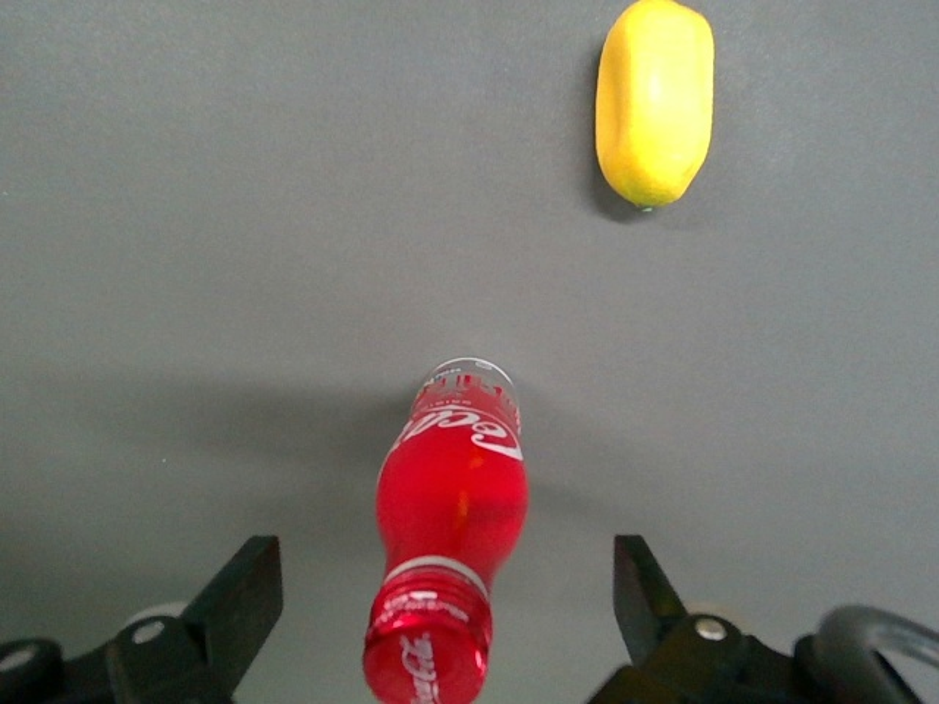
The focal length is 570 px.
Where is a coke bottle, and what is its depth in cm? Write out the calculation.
Position in the image: (452, 506)
Endpoints: (379, 527), (518, 538)
Size in the image = sqrt((518 - 379)^2 + (538 - 527)^2) = 139 px
Real size: about 4.1 cm
Depth = focal length * real size / size in the image = 570 * 4.1 / 139 = 16.8 cm
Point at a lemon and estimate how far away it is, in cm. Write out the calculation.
Position in the image: (656, 100)
Endpoints: (594, 103), (713, 106)
Size in the image = sqrt((713 - 594)^2 + (106 - 103)^2) = 119 px
Real size: about 5.1 cm
Depth = focal length * real size / size in the image = 570 * 5.1 / 119 = 24.4 cm
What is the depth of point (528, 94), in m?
0.267
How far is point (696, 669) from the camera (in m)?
0.084
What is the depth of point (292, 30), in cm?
26.2
